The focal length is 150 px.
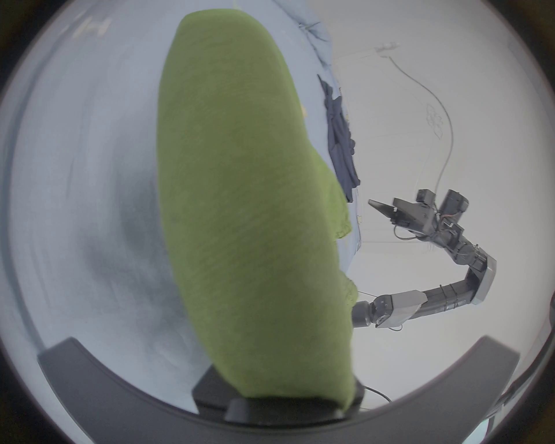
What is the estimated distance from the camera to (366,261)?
2.512ft

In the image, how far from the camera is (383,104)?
0.629 meters

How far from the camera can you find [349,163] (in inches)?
17.42

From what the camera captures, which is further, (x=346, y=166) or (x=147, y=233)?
(x=346, y=166)

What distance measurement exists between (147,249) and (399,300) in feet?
1.755

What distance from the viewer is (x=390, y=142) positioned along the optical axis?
2.150ft

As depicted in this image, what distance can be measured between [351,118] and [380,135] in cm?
21.9

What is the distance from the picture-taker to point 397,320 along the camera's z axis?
0.301 meters

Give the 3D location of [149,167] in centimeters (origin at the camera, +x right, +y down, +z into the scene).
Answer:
(-7.3, -3.1, 6.6)

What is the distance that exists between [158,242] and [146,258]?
0.012m

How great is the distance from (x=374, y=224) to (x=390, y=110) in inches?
27.48

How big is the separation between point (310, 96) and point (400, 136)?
717 mm

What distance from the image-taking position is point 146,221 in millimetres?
67

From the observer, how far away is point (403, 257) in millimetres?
705

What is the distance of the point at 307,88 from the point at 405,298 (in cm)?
61.7

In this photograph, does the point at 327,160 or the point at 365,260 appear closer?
the point at 327,160

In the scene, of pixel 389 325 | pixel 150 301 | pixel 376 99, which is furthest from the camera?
pixel 376 99

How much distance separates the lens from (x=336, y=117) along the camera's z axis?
0.409 meters

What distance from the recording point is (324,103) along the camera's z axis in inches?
15.49

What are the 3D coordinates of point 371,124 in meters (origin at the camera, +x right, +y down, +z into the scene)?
(0.559, -0.578, 0.698)

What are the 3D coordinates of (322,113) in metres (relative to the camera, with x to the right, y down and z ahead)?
(0.130, -0.315, 0.363)

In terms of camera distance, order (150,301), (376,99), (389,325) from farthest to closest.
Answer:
(376,99)
(389,325)
(150,301)

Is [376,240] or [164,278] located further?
[376,240]
